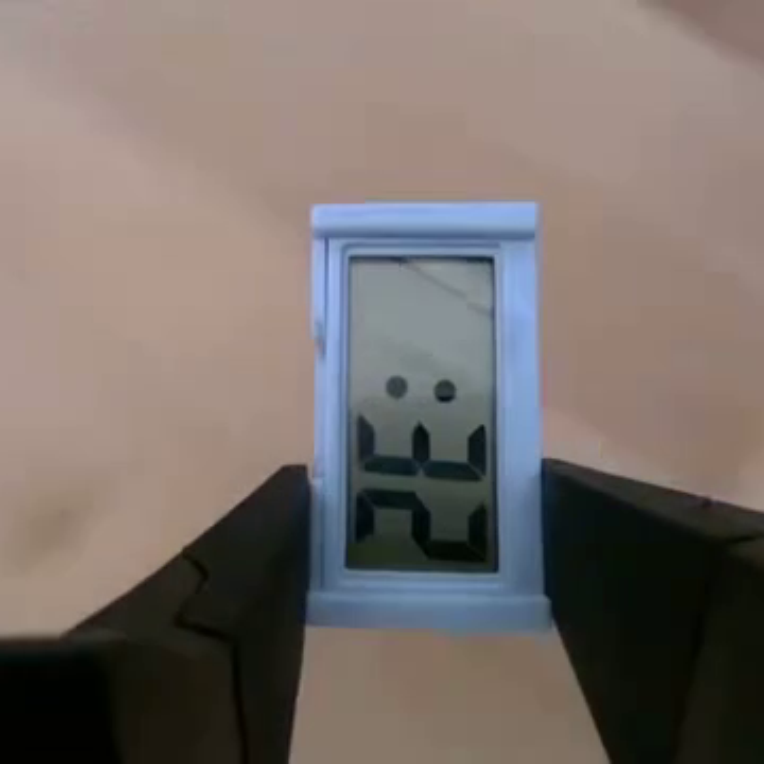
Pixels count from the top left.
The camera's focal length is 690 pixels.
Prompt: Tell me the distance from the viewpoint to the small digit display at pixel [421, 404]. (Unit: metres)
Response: 0.100 m

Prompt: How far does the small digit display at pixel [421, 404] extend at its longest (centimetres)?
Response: 6.0 cm

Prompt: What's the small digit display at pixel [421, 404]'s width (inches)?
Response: 1.3 in

